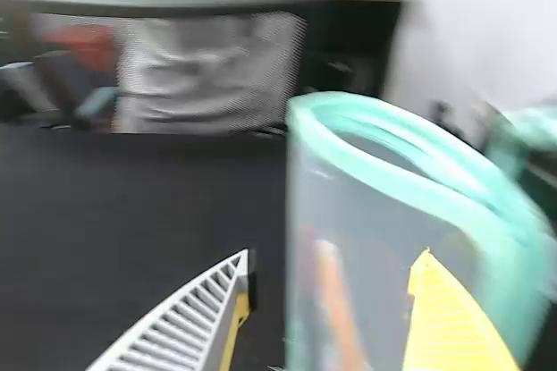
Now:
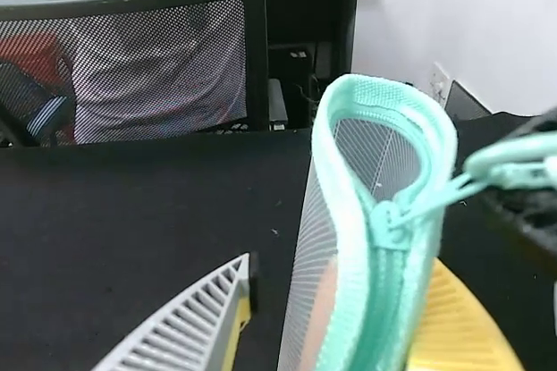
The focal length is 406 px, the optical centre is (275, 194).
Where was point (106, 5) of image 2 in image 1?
[168, 9]
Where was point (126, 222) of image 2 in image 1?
[165, 210]
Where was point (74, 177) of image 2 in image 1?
[121, 164]
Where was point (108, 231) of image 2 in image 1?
[148, 217]
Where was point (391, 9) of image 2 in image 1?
[436, 28]
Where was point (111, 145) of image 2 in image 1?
[156, 137]
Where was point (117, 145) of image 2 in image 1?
[162, 138]
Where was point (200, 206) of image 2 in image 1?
[234, 204]
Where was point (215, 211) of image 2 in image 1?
[246, 209]
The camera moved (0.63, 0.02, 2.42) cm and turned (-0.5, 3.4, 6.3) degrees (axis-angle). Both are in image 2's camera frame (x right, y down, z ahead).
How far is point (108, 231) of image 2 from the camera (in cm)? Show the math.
In image 1: (148, 217)
Lens distortion: small
With the camera's turn undone = (148, 217) rotated by (0.5, -3.4, -6.3) degrees = (124, 229)
Parallax in x = 124 − 108 = 16 px
Pixels from centre = 124 − 275 = -151 px
Depth = (focal length × move right − pixels from centre × move ahead) ÷ parallax = (406 × 0.63 − (-151) × 2.42) ÷ 16 = (255.78 − (-365.42)) ÷ 16 = 621.2 ÷ 16 = 38.8 cm
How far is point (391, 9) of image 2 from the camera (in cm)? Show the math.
In image 1: (436, 28)
Lens distortion: small
With the camera's turn undone = (436, 28) rotated by (0.5, -3.4, -6.3) degrees = (390, 12)
Parallax in y = 12 − 9 = 3 px, too small to triangulate
Depth by eye ≈ 142.9 cm
